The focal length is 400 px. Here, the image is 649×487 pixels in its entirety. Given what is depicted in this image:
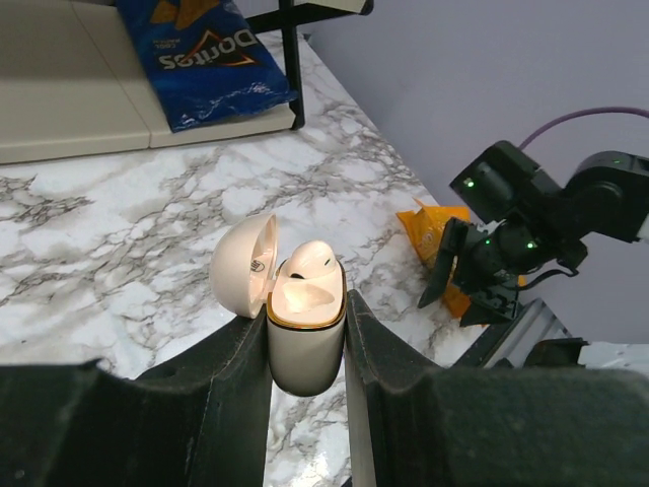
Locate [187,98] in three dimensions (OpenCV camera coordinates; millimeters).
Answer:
(-176, -188, 497)

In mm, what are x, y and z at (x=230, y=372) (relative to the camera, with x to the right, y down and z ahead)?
(-18, 24, 76)

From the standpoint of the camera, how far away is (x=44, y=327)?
33.0 centimetres

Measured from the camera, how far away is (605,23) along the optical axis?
560 mm

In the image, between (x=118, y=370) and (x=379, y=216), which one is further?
(x=379, y=216)

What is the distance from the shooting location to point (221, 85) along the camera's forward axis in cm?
51.6

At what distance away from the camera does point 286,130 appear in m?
0.65

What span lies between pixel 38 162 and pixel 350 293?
0.42m

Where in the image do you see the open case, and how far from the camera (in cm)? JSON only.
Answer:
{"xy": [305, 350], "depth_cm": 10.8}

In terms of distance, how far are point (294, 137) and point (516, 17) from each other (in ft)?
1.32

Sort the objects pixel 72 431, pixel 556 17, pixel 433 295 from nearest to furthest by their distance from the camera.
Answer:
pixel 72 431, pixel 433 295, pixel 556 17

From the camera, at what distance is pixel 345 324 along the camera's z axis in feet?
0.38

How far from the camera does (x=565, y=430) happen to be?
3.0 cm

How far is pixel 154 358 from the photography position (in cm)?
36.0

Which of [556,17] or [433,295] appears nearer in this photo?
[433,295]

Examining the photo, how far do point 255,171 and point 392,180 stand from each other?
0.28 m

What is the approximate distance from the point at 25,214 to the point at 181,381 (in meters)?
0.40

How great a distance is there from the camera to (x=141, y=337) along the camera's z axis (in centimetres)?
36.5
